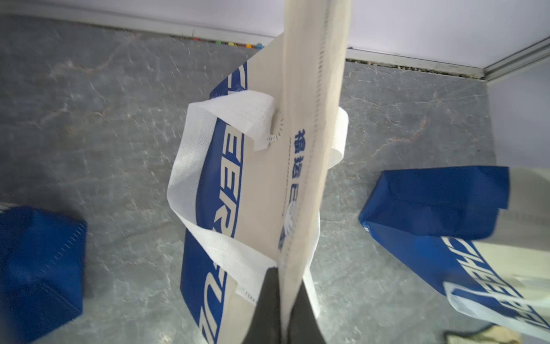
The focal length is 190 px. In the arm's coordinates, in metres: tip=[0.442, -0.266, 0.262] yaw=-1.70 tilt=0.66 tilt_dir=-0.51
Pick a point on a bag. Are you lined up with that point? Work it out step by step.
Bag: pixel (461, 221)
Where the gripper would land if lowered vertically: (237, 222)
Gap right in the picture ≈ 0.257 m
Gap up in the picture ≈ 0.009 m
Picture right, in the arm's axes = (cos(yaw), sin(yaw)) = (cos(-1.70), sin(-1.70)) = (-0.129, -0.992)
Picture up, in the arm's axes = (-sin(yaw), cos(yaw)) = (0.992, -0.129)
Move = gap right * picture right + gap up * picture up = 0.257 * (-0.129, -0.992) + 0.009 * (0.992, -0.129) = (-0.024, -0.256) m
Target = tip + move = (0.442, -0.266) + (-0.024, -0.256) = (0.418, -0.522) m
Length of the move = sqrt((-0.024)^2 + (-0.256)^2) = 0.257 m
Lined up (within 0.02 m)? 0.257 >= 0.02, so no
